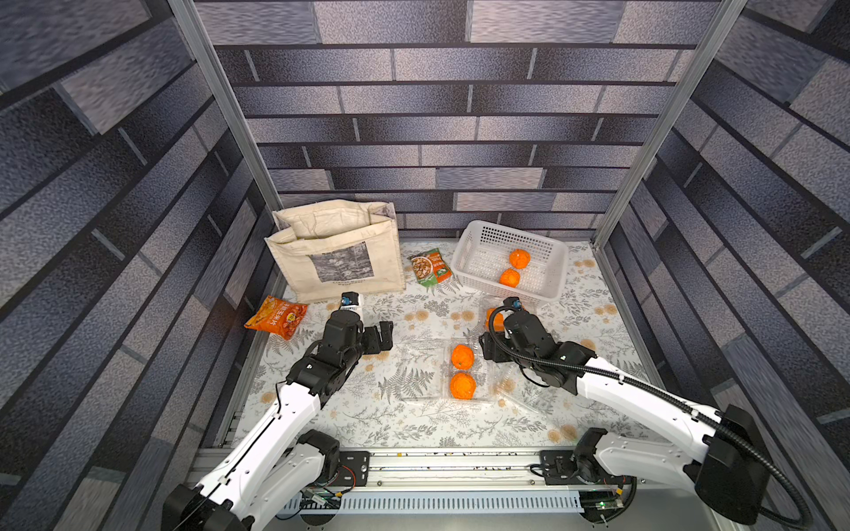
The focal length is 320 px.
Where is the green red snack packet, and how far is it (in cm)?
(433, 273), 112.6 cm
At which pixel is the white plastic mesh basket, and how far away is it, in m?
(543, 280), 1.115 m
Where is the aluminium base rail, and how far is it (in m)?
(500, 473), 0.756 m
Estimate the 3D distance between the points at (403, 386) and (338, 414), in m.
0.182
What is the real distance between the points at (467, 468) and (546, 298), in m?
0.504
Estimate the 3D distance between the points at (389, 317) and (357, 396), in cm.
25.7
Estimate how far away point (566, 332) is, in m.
0.989
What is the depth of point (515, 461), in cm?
77.9
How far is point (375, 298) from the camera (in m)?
1.070
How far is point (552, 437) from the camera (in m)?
0.802
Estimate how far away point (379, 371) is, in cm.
91.5
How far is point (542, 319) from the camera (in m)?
1.016
